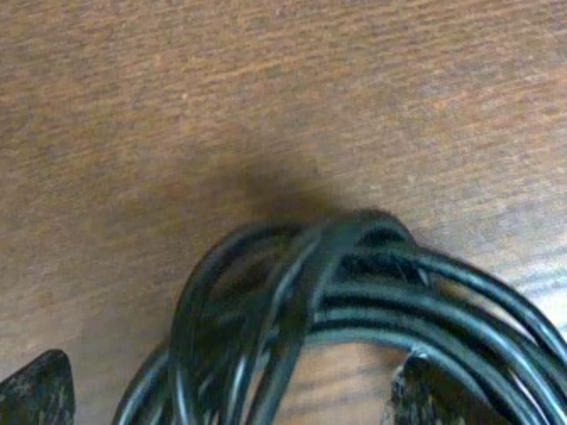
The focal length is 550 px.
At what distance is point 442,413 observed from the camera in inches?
3.19

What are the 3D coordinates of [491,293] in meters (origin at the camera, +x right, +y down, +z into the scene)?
(0.051, 0.020, 0.140)

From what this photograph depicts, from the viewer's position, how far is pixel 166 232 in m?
0.153

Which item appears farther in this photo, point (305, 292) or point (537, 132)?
point (537, 132)

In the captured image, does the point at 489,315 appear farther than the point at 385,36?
No

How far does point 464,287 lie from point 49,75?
4.96 inches

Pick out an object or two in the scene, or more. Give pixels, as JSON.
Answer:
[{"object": "cables", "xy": [383, 290]}]

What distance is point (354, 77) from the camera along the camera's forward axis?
0.157 m

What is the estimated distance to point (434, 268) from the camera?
13.8 cm

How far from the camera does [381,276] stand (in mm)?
135

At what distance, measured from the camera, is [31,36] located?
0.151 m

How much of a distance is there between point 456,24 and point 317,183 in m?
0.061

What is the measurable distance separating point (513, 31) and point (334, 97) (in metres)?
0.056

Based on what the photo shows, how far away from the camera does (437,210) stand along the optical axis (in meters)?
0.158

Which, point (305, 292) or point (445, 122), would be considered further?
point (445, 122)

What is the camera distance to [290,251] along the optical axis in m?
0.126

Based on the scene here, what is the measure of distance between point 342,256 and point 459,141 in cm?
5.6

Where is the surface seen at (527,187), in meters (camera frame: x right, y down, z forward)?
(0.069, -0.007, 0.160)
